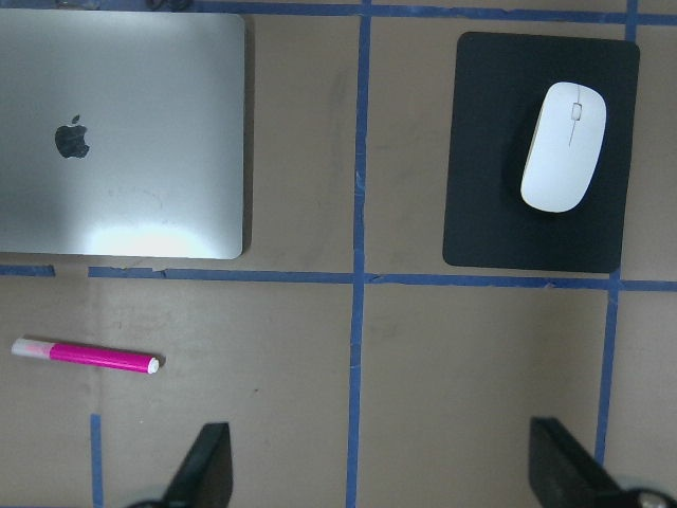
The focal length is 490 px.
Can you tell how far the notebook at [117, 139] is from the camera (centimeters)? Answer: 43.8 cm
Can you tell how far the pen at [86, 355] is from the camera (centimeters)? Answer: 45.4 cm
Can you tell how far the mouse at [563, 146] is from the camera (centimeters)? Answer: 42.5 cm
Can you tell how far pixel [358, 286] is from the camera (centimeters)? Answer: 45.8 cm
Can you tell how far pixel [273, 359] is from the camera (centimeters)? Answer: 46.4 cm
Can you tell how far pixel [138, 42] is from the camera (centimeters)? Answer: 43.1 cm
